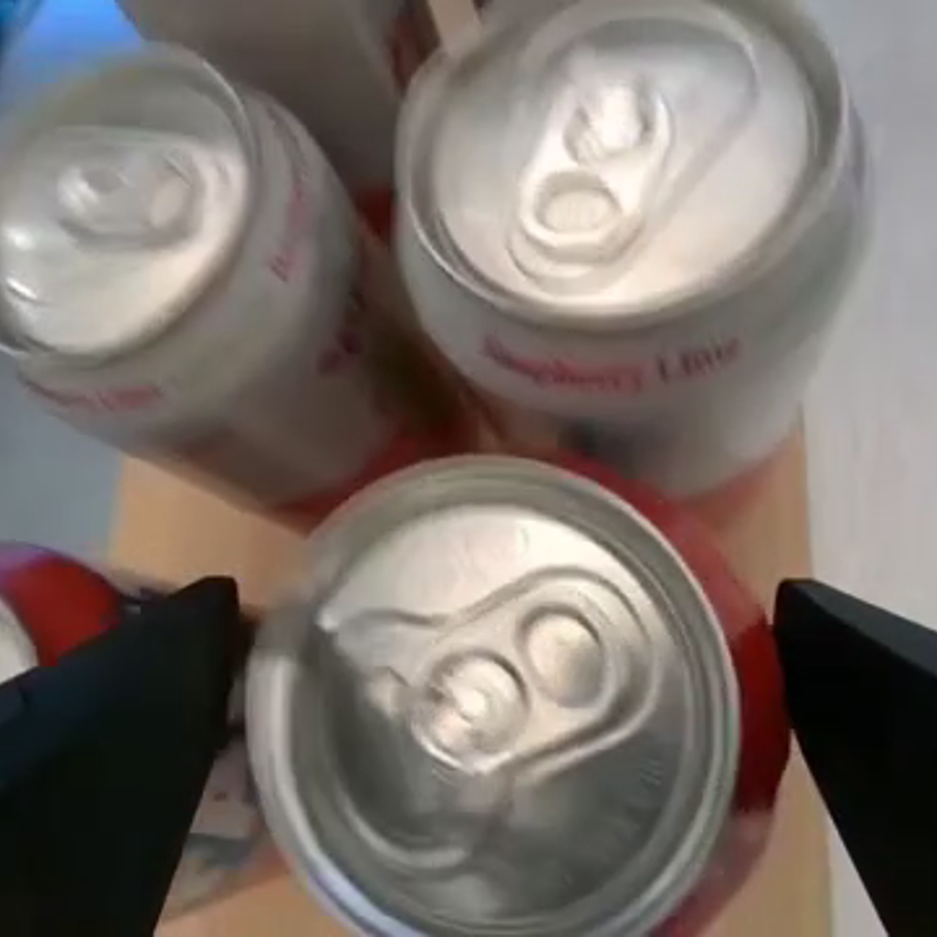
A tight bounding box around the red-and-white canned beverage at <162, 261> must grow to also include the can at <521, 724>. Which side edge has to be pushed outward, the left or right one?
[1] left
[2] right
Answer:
[2]
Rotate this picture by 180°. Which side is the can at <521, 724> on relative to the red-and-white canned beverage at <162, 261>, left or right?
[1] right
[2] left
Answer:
[2]
